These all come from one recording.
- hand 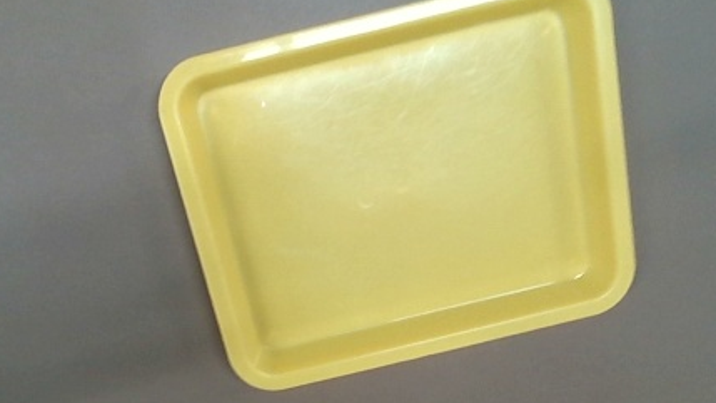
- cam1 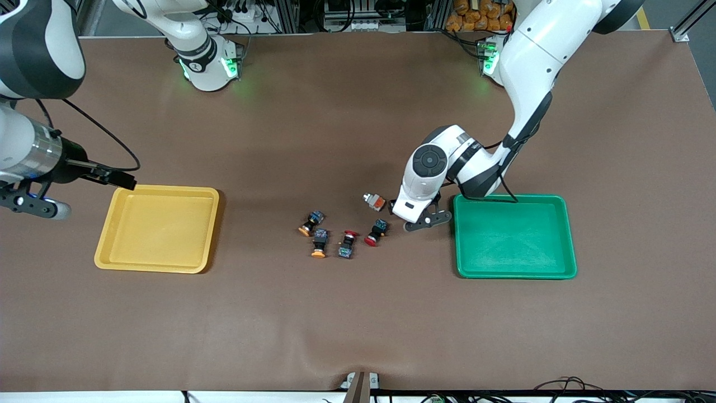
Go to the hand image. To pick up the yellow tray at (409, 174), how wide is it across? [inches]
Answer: 13.1 in
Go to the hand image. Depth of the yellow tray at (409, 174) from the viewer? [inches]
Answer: 20.1 in
